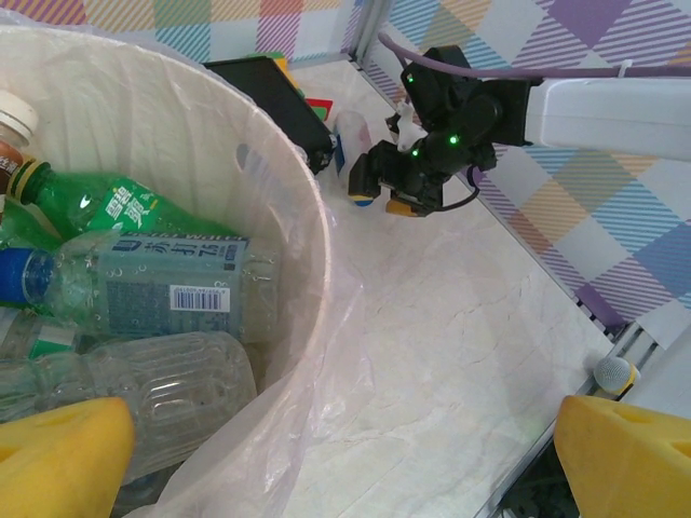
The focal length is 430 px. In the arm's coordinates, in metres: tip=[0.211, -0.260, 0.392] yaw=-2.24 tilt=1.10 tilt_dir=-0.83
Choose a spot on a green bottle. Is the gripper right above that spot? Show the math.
Green bottle: pixel (109, 206)
Where the gripper would land: (272, 478)
Gap right in the image: about -0.111 m
Gap up in the image: about 0.166 m
Image right, in the arm's axes = (cos(yaw), sin(yaw)) = (cos(-2.24), sin(-2.24)) = (-0.620, -0.784)
Image up, in the arm's axes = (-sin(yaw), cos(yaw)) = (0.784, -0.620)
Move = gap right * image right + gap up * image up = -0.111 * (-0.620, -0.784) + 0.166 * (0.784, -0.620) = (0.199, -0.016) m
New position = tip + move = (0.211, -0.260) + (0.199, -0.016) = (0.410, -0.276) m
Length of the move = sqrt(0.199^2 + (-0.016)^2) = 0.200 m
Lined up (within 0.02 m)? 0.200 >= 0.02, so no
